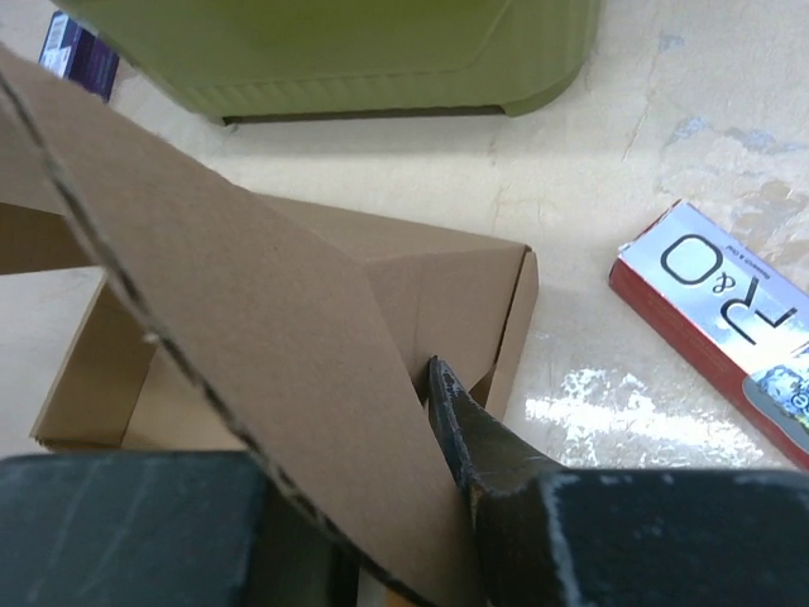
Say whether the arm needs to shift left or right to align with the paper box seen at (293, 319). Format: JSON
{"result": "left"}
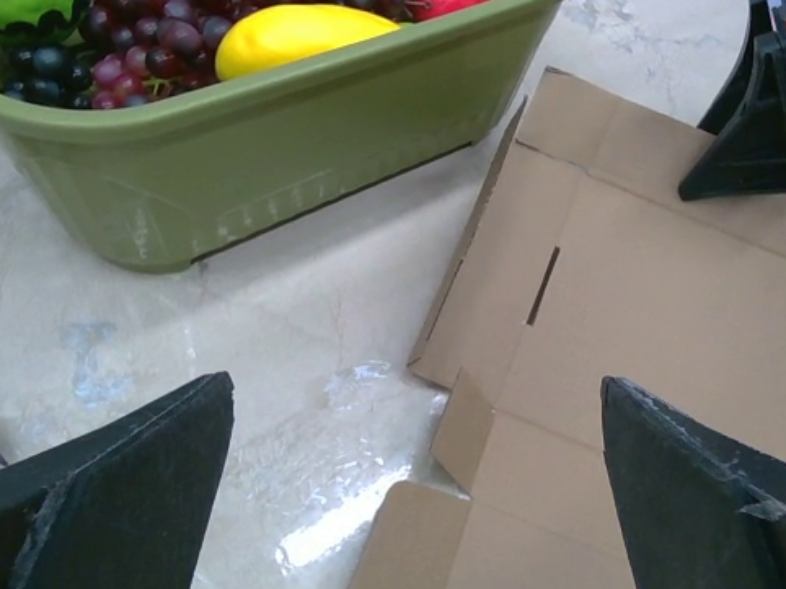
Say whether the arm needs to shift left or right to align with the box seen at (165, 181). Format: JSON
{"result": "left"}
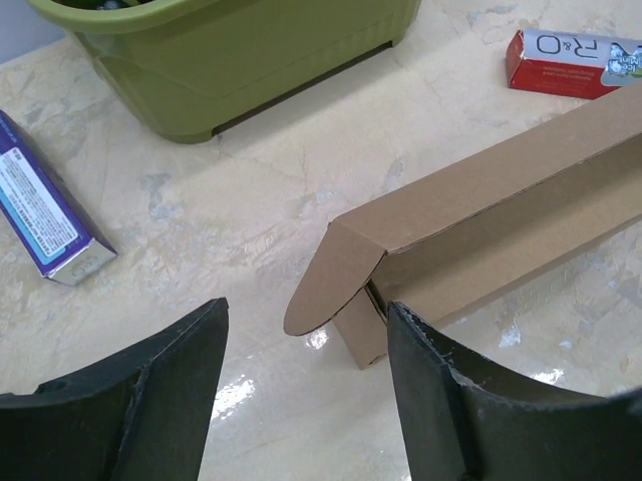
Say whether the arm needs to shift left or right to align with the box seen at (583, 65). Format: JSON
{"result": "right"}
